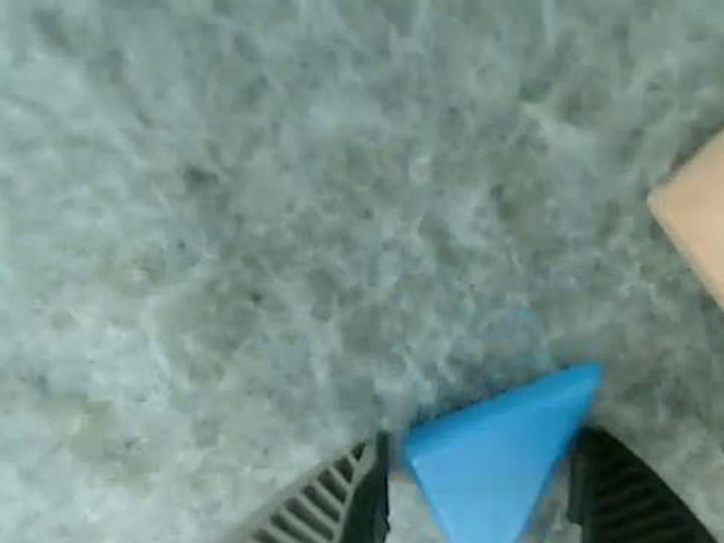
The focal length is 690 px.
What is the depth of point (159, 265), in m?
0.100
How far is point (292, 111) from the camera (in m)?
0.092
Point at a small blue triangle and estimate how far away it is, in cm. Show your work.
Location: (482, 462)
Endpoints: (425, 424), (545, 486)
Span in pixels = sqrt((545 - 425)**2 + (486 - 424)**2) = 135 px
Actual span ~ 2.2 cm
Distance from the camera = focal length * actual span / span in pixels = 690 * 2.2 / 135 = 11.2 cm
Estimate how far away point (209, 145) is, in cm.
9.4
